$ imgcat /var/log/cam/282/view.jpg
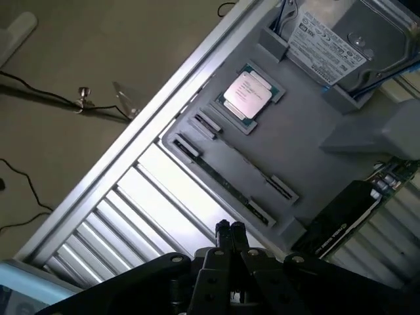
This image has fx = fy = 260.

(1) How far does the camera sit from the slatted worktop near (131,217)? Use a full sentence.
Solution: Seen from the camera, the slatted worktop near (131,217) lies at a depth of 317 mm.
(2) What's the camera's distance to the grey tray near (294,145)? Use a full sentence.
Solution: The distance from the camera to the grey tray near (294,145) comes out to 288 mm.
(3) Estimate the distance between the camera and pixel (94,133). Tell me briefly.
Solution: Pixel (94,133) has a depth from the camera of 1218 mm.
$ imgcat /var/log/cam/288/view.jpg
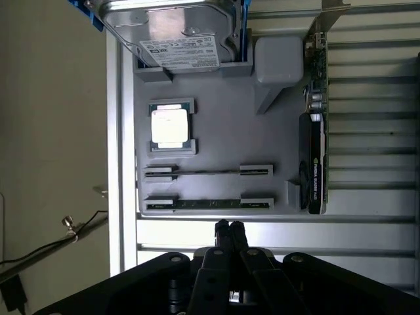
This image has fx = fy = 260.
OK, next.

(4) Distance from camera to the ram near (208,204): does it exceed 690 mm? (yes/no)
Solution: No.
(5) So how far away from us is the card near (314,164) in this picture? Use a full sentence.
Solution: Along the camera's viewing axis, the card near (314,164) is 220 mm out.
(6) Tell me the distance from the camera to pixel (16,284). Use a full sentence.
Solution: The estimated depth of pixel (16,284) from the camera is 1292 mm.
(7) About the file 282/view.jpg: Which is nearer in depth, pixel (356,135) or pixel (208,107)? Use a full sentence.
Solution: When pixel (356,135) and pixel (208,107) are compared by distance to the camera, the closer is pixel (356,135).
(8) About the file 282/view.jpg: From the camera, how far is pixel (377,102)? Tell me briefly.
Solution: Pixel (377,102) is at a depth of 282 mm.
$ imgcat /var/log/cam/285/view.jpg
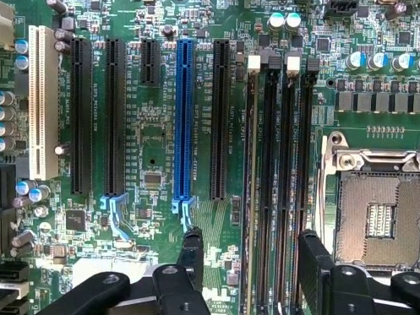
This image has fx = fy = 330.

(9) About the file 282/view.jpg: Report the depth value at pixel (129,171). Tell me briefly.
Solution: Pixel (129,171) appears at a camera distance of 318 mm.
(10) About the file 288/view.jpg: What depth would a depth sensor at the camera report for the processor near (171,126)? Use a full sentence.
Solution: The distance from the camera to the processor near (171,126) is 291 mm.
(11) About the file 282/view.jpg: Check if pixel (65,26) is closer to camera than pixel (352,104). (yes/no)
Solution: No.
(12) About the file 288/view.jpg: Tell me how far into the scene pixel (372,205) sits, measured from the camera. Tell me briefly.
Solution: The distance from the camera to pixel (372,205) is 292 mm.
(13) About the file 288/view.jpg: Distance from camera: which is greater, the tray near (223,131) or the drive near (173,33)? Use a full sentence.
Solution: Of the tray near (223,131) and the drive near (173,33), the one with the larger depth is the tray.
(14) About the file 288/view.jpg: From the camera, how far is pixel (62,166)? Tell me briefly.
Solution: Pixel (62,166) lies at roughly 1255 mm from the camera.
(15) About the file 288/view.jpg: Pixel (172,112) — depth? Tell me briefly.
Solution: Pixel (172,112) sits 290 mm from the camera.
